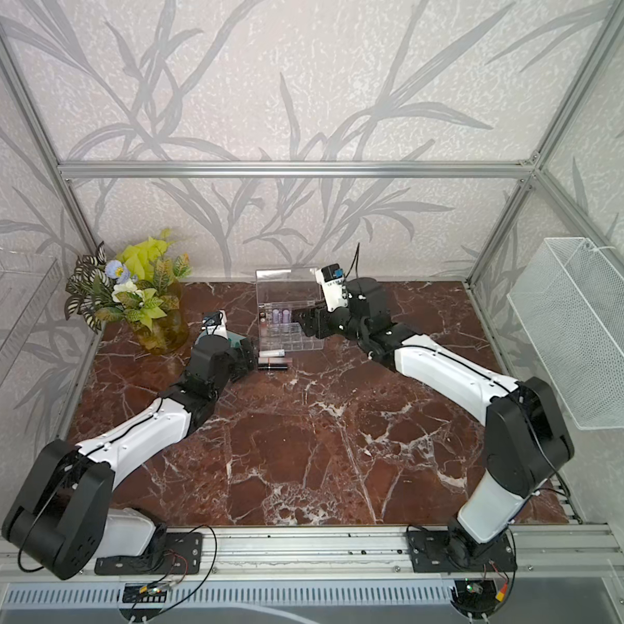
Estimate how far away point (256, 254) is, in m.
1.204
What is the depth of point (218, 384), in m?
0.706
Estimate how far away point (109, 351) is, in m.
1.063
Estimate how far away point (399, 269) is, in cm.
125.3
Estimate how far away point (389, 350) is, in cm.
63.7
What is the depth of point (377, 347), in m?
0.659
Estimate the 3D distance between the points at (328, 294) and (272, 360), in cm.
31.3
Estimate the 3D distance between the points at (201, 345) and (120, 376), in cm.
45.8
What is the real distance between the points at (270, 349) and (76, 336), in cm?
55.6
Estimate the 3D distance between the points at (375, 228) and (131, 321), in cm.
73.1
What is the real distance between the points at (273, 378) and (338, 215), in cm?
49.8
